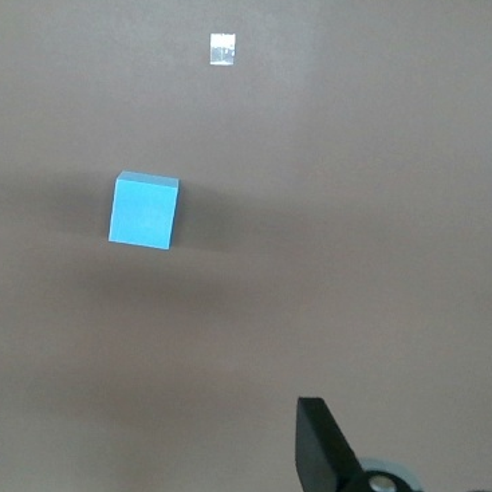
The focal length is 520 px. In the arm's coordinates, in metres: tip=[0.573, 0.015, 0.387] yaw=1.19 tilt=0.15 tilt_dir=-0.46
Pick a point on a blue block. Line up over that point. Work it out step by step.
Blue block: pixel (145, 199)
Spot straight below the gripper: (171, 191)
Gap right in the image: about -0.025 m
Gap up in the image: about -0.007 m
Image right, in the arm's axes = (cos(yaw), sin(yaw)) = (cos(1.19), sin(1.19)) = (0.372, 0.928)
Image up, in the arm's axes = (-sin(yaw), cos(yaw)) = (-0.928, 0.372)
Move = gap right * image right + gap up * image up = -0.025 * (0.372, 0.928) + (-0.007) * (-0.928, 0.372) = (-0.003, -0.026) m
Goal = tip + move = (0.573, 0.015) + (-0.003, -0.026) = (0.570, -0.011) m
Length of the move = sqrt((-0.003)^2 + (-0.026)^2) = 0.026 m
Lined up already (within 0.02 m)? 0.026 >= 0.02, so no
